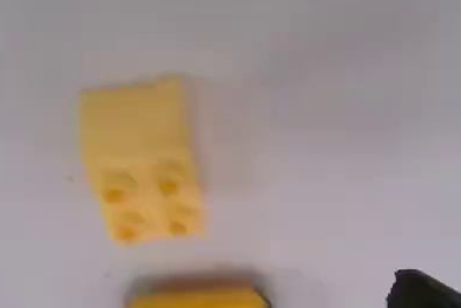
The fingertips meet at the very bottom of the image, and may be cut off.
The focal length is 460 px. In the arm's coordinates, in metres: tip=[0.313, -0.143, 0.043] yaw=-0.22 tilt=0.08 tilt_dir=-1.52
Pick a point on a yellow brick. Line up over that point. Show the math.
Yellow brick: at (139, 156)
Where the gripper would land: (165, 162)
Error right in the picture ≈ -0.008 m
Error up in the picture ≈ 0.002 m
Picture right, in the arm's axes = (cos(yaw), sin(yaw)) = (cos(-0.22), sin(-0.22)) = (0.976, -0.218)
Picture up, in the arm's axes = (-sin(yaw), cos(yaw)) = (0.218, 0.976)
Move = error right * picture right + error up * picture up = -0.008 * (0.976, -0.218) + 0.002 * (0.218, 0.976) = (-0.007, 0.004) m
New position = tip + move = (0.313, -0.143) + (-0.007, 0.004) = (0.306, -0.139) m
Distance to move = sqrt((-0.007)^2 + 0.004^2) = 0.008 m
Lined up already (within 0.02 m)? 0.008 < 0.02, so yes
